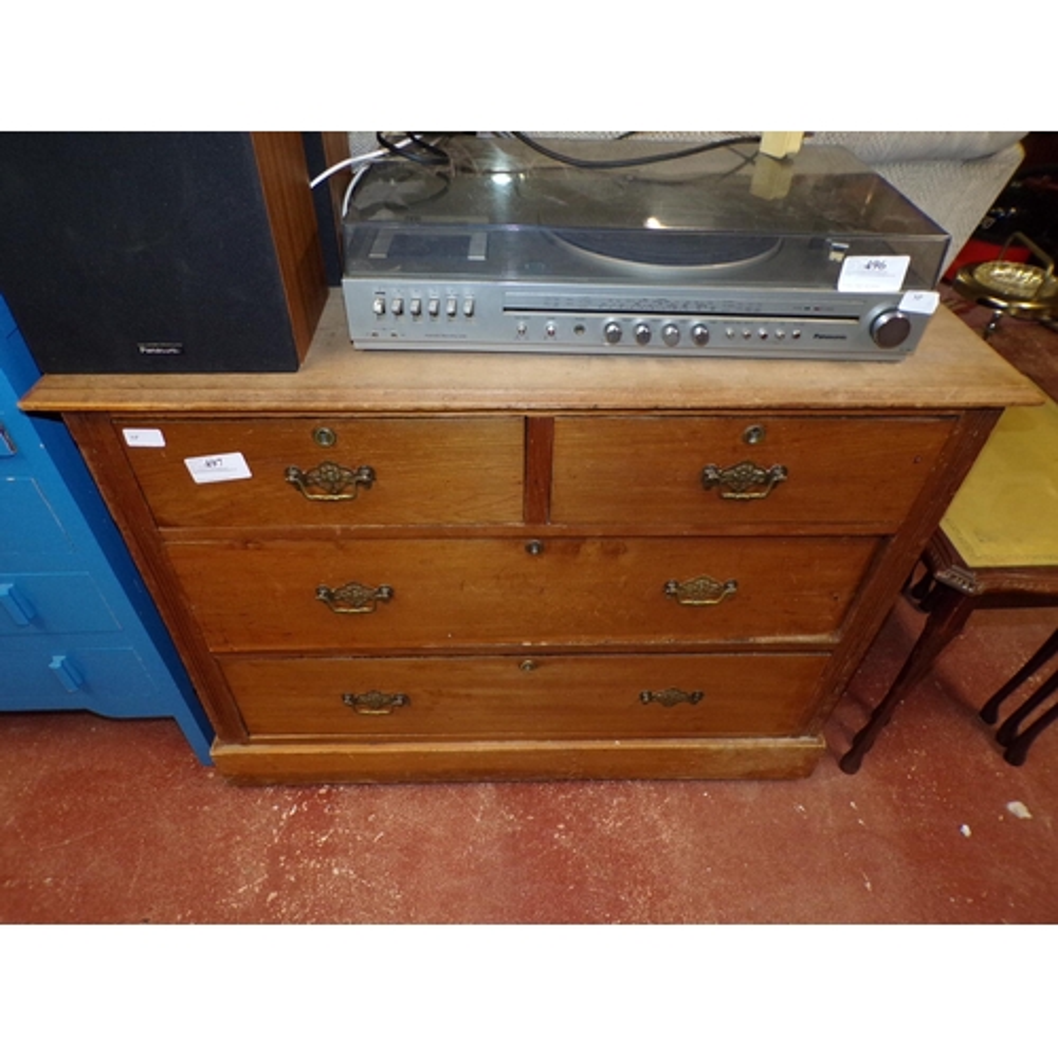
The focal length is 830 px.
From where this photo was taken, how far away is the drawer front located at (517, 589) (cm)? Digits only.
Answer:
105.3
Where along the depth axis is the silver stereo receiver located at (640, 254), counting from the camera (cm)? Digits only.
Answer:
88.1
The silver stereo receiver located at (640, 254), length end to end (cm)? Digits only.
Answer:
62.8
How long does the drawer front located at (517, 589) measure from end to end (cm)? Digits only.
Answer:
83.9
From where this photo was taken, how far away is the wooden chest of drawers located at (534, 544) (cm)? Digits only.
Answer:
100.3
